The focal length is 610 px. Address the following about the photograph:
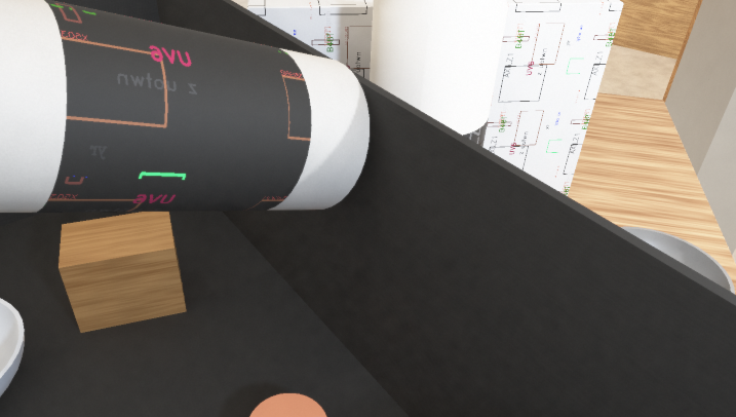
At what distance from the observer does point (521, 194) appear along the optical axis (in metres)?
0.26

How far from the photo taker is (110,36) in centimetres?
23.8

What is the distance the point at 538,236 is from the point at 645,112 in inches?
25.20

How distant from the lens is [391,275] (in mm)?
372

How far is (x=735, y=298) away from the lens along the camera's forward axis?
20.5 centimetres

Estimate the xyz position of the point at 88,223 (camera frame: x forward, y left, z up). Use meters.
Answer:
(0.463, 0.216, -0.012)

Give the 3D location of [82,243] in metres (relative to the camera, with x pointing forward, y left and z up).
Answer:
(0.443, 0.211, -0.026)

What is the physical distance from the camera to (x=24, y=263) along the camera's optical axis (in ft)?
1.70

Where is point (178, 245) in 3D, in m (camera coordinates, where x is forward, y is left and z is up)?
(0.548, 0.173, -0.034)

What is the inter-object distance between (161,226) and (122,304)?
6.6 cm

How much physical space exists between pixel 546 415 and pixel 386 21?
0.815 ft

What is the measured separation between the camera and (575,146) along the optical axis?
56.6 cm

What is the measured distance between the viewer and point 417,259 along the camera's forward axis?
34.3cm

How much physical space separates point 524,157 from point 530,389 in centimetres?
30.5

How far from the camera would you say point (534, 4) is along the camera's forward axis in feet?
1.58

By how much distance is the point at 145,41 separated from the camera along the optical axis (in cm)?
24.8

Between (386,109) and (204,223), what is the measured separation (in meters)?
0.31
